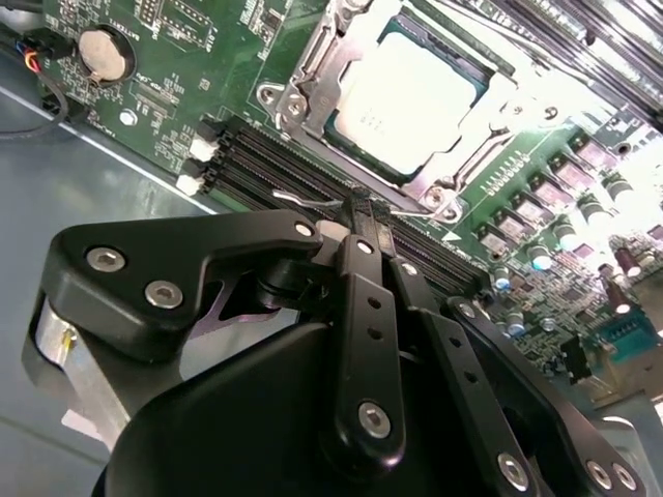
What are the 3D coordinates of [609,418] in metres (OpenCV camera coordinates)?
(0.132, 0.081, 0.191)

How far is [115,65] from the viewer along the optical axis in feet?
0.552

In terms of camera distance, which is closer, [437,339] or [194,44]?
[437,339]

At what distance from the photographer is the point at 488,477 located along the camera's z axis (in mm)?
61

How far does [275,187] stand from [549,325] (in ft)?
0.509

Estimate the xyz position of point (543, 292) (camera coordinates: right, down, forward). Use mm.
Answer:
(105, 23, 200)

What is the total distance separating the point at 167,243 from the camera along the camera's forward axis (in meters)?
0.082

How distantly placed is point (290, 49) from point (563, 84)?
10.0cm

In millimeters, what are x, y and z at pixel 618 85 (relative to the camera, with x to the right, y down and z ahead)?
(100, -56, 140)

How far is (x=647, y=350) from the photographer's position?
0.191 meters

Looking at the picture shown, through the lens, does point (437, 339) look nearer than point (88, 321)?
No

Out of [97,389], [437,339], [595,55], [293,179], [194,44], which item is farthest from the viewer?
[293,179]

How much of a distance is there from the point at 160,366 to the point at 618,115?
168 millimetres

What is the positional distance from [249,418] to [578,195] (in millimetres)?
163

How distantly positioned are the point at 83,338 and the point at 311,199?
5.29 inches

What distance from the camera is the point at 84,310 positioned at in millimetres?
67

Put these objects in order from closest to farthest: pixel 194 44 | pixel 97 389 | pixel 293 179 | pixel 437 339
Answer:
pixel 97 389, pixel 437 339, pixel 194 44, pixel 293 179

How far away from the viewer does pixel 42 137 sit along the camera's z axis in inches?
7.06

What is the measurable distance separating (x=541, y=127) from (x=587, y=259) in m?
0.069

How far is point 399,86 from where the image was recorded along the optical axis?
14.9cm

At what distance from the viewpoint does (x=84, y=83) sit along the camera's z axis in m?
0.183

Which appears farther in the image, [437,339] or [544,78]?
[544,78]

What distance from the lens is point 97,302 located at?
66 millimetres
